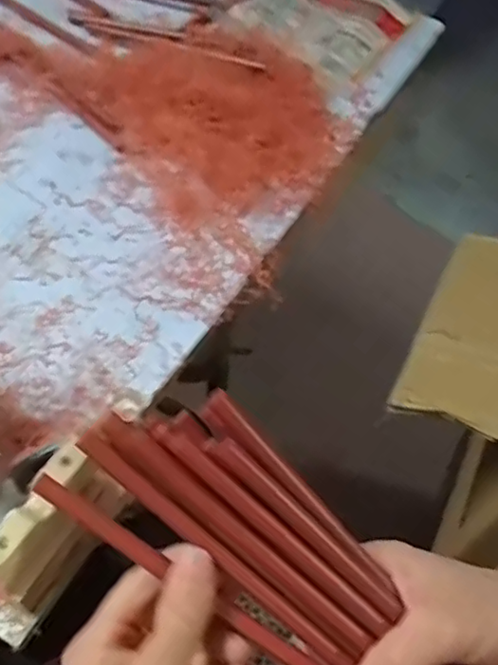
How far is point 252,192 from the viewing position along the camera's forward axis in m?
0.544

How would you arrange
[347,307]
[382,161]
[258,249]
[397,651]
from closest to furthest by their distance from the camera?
[397,651]
[258,249]
[347,307]
[382,161]

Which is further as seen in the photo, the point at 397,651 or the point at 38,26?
the point at 38,26

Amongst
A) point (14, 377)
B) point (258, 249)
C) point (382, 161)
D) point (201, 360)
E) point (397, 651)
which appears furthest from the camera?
point (382, 161)

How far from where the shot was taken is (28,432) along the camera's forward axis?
1.291 feet

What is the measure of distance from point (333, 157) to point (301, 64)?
4.95 inches

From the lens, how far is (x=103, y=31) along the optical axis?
0.673m

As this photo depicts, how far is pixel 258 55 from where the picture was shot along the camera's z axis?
63.4 cm

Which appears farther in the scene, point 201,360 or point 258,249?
point 201,360

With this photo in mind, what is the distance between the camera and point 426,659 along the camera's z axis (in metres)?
0.278

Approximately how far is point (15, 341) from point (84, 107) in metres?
0.260

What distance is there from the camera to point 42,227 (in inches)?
20.06

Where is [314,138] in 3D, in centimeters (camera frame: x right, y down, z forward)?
(5.7, -17.0, 58.6)

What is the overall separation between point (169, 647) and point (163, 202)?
1.225 feet

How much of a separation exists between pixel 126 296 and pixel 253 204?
13.8 cm

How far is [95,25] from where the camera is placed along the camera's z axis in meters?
0.679

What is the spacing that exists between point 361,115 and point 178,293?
0.284 metres

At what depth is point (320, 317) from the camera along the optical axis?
4.866ft

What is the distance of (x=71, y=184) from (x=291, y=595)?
393 millimetres

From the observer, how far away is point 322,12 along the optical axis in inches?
28.11

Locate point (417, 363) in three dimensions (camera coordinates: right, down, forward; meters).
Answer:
(0.154, 0.031, 0.592)

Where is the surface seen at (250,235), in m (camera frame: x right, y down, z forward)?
(0.001, -0.077, 0.525)

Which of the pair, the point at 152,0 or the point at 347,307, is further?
the point at 347,307
